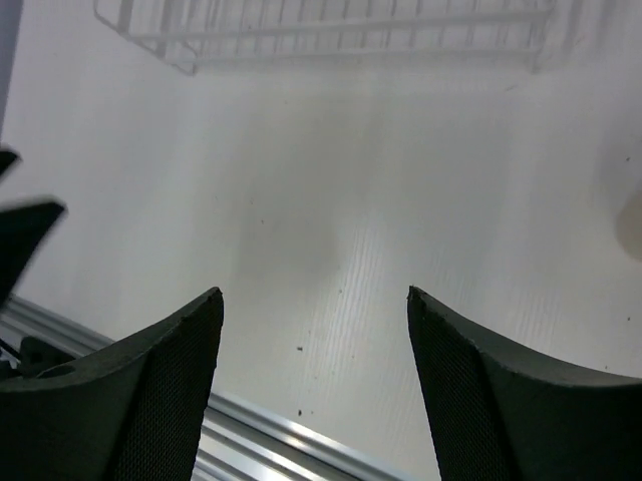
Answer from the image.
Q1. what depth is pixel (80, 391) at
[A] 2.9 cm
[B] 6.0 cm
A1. [B] 6.0 cm

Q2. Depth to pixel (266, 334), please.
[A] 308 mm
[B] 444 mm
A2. [B] 444 mm

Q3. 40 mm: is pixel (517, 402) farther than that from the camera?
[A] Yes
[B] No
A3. [A] Yes

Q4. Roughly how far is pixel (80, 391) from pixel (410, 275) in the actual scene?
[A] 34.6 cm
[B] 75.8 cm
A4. [A] 34.6 cm

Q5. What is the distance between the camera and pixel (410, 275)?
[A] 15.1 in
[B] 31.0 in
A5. [A] 15.1 in

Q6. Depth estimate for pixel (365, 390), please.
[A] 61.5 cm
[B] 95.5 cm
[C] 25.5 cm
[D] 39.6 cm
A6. [D] 39.6 cm

